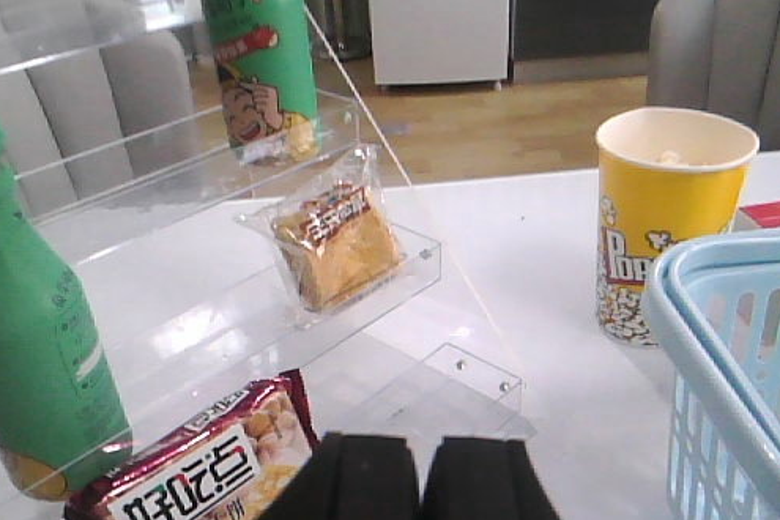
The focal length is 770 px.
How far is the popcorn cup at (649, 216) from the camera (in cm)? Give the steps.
Actual span ≈ 20.0 cm
Opposite edges: (606, 333), (689, 108)
Span in pixels = sqrt((689 - 606)^2 + (333 - 108)^2) = 240 px
Depth = focal length * actual span / span in pixels = 770 * 20.0 / 240 = 64.2 cm
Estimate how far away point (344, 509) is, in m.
0.092
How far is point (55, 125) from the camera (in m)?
1.497
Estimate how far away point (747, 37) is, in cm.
165.0
